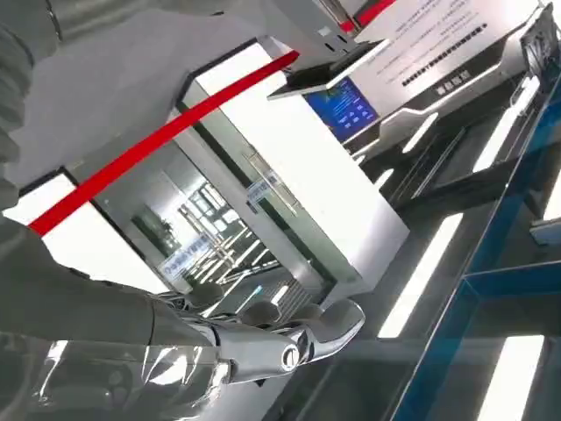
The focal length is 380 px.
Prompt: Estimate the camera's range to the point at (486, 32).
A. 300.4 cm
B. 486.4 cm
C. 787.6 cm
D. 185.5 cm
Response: B

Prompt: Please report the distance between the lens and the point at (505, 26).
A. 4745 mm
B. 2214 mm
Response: A

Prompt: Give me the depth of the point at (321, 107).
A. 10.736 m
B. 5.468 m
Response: B

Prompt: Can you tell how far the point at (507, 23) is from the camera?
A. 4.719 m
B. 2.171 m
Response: A

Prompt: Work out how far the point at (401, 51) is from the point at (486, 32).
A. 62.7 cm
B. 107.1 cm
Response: B

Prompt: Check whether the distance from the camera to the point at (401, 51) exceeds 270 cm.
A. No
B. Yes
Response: B

